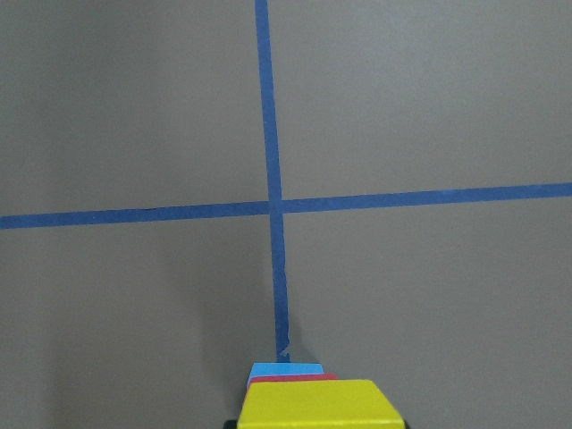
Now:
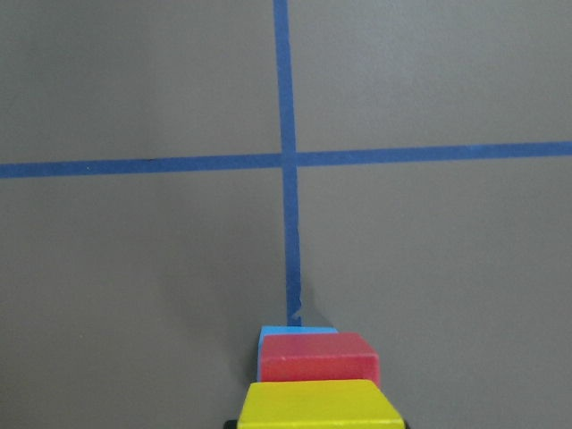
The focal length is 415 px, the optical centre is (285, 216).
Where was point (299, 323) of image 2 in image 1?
[288, 360]
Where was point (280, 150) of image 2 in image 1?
[267, 198]
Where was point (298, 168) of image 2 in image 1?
[284, 214]
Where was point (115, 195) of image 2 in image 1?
[118, 242]
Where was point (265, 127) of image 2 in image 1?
[254, 177]
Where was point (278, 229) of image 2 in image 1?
[266, 271]
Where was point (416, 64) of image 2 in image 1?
[392, 116]
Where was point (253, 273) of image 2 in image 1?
[244, 312]
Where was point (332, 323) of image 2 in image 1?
[317, 358]
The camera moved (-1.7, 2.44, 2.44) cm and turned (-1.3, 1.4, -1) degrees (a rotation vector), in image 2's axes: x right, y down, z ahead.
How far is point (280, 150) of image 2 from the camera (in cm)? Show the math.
In image 1: (267, 198)
Lens distortion: small
Corrected for the turn = (267, 198) rotated by (1.3, -1.4, 1) degrees = (257, 188)
Shift in y = 188 - 150 = 38 px
Pixels from centre = 188 - 216 = -28 px
Depth = (focal length * move down - pixels from centre * move ahead) / shift = (415 * 2.44 - (-28) * 2.44) / 38 = (1012.6 - (-68.32)) / 38 = 1080.92 / 38 = 28.4 cm
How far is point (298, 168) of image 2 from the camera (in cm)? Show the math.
In image 1: (284, 214)
Lens distortion: small
Corrected for the turn = (284, 214) rotated by (1.3, -1.4, 1) degrees = (274, 204)
Shift in y = 204 - 168 = 36 px
Pixels from centre = 204 - 216 = -12 px
Depth = (focal length * move down - pixels from centre * move ahead) / shift = (415 * 2.44 - (-12) * 2.44) / 36 = (1012.6 - (-29.28)) / 36 = 1041.88 / 36 = 28.9 cm
